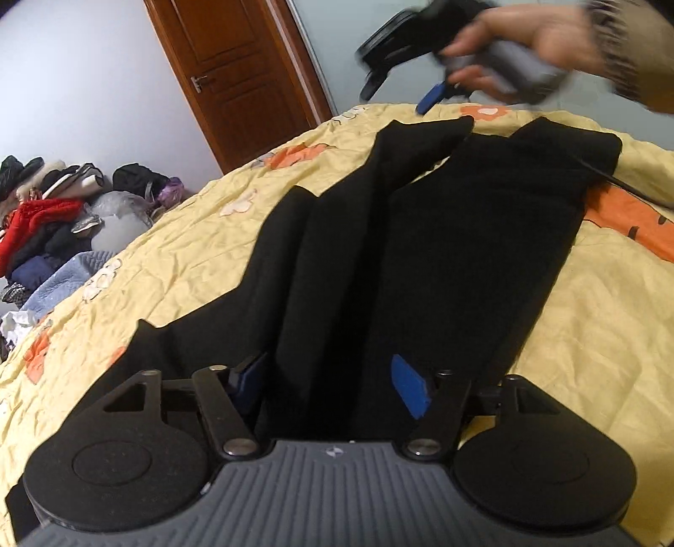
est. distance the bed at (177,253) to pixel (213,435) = 36cm
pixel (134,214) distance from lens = 153cm
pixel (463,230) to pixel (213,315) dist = 20cm
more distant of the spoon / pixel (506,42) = Not in this picture
